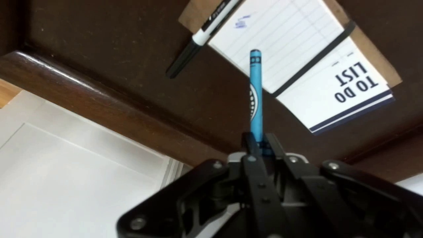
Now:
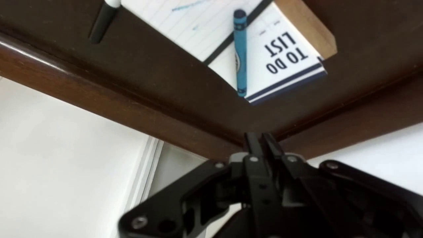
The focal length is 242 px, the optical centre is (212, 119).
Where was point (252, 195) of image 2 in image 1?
on the gripper
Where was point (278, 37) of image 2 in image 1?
[350, 67]
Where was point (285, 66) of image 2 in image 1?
[353, 95]
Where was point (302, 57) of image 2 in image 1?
[372, 85]
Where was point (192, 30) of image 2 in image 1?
[269, 64]
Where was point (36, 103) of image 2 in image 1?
[54, 149]
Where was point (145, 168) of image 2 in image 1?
hidden
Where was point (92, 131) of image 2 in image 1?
[105, 177]
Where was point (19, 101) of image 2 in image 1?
[38, 147]
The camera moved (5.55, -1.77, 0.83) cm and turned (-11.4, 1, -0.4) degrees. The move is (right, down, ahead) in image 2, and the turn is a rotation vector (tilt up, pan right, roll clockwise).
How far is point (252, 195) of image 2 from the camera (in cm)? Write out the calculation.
Same point in image 1: it moves with the camera, so can't triangulate
Depth by eye ~ 9.1 cm
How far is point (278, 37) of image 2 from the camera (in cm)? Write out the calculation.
Same point in image 1: (350, 67)
Lens distortion: small
Without the rotation = (350, 67) rotated by (11.4, -1, 0.4) degrees = (354, 16)
Disparity in x = 354 - 278 = 76 px
Pixels from centre = 354 - 212 = 142 px
Depth = (focal length * move right - pixels from centre * move ahead) / disparity = (242 * 5.55 - 142 * 0.83) / 76 = (1343.1 - 117.86) / 76 = 1225.24 / 76 = 16.1 cm
